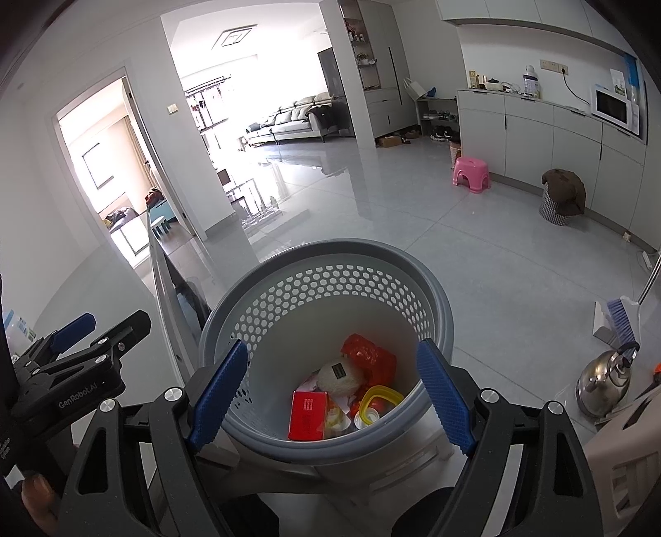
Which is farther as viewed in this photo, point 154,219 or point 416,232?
point 154,219

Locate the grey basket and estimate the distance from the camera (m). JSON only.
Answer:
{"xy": [438, 306], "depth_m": 0.214}

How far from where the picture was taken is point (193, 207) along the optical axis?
205.7cm

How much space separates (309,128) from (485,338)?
447.2cm

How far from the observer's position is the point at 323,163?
119.61 inches

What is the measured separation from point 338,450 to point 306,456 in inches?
0.94

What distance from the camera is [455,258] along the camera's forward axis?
1.261 metres

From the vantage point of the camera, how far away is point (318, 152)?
353.5 cm

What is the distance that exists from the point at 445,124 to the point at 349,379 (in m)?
3.859

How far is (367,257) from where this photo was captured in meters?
0.314

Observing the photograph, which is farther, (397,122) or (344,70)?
(397,122)

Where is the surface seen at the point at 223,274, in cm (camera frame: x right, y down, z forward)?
(-78.1, -5.3, 172.6)

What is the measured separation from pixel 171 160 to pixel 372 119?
252.8 cm

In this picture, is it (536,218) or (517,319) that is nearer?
(517,319)

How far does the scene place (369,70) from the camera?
2470mm

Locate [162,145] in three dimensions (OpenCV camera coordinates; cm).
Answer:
(-145.3, -117.8, 158.6)

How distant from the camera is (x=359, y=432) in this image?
0.498 feet

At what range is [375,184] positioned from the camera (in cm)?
219.3
